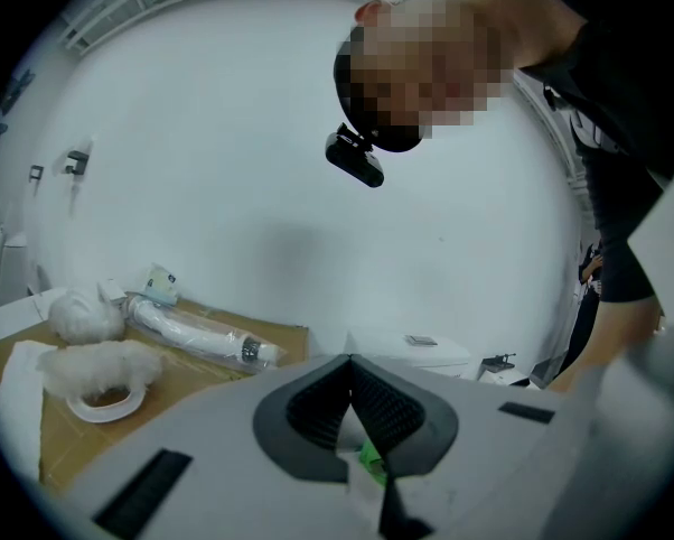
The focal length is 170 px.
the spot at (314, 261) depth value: 18.6 in
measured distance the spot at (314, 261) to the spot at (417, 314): 15.7 in
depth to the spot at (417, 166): 19.5 in
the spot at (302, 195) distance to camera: 17.7 in
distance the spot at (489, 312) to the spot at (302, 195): 37.1 in
